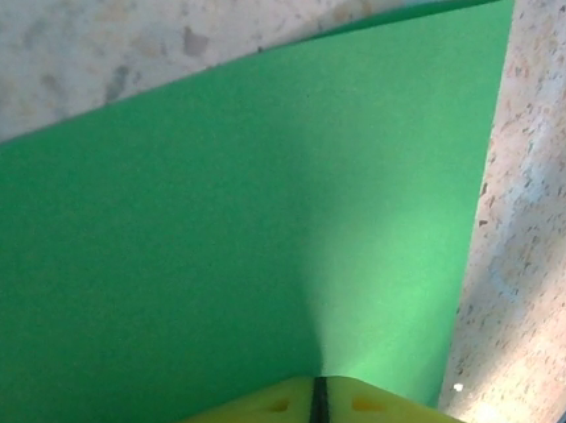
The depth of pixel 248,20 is 55 millimetres.
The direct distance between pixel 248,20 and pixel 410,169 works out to 40 millimetres.
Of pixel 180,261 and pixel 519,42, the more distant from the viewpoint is pixel 519,42.
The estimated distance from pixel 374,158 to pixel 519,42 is 45 millimetres.
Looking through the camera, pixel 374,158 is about 76 millimetres away.
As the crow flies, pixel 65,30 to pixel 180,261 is 27 millimetres.
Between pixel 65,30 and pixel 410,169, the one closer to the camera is pixel 65,30.
